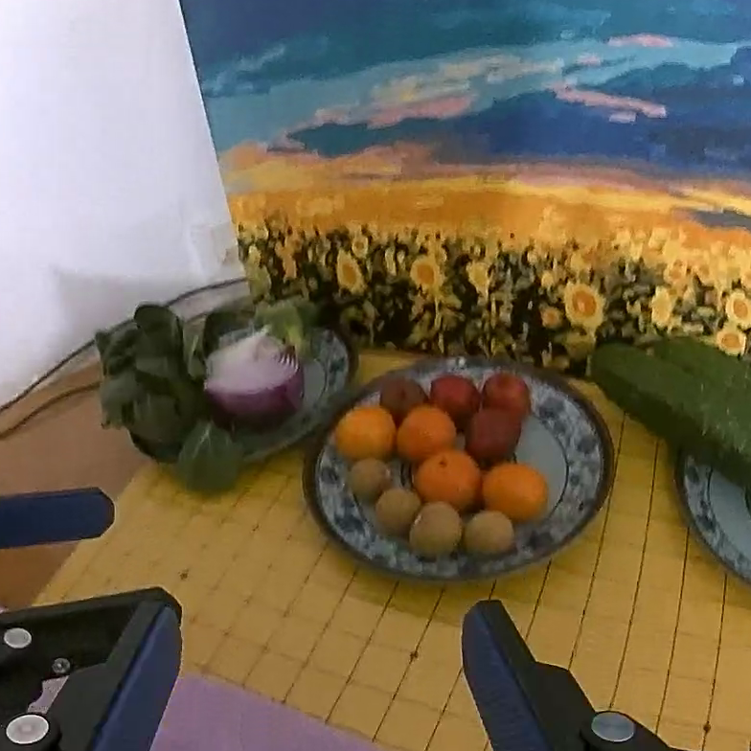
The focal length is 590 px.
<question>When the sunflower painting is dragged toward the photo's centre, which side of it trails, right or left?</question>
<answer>right</answer>
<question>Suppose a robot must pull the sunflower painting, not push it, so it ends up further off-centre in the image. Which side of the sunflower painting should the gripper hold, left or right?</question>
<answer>right</answer>
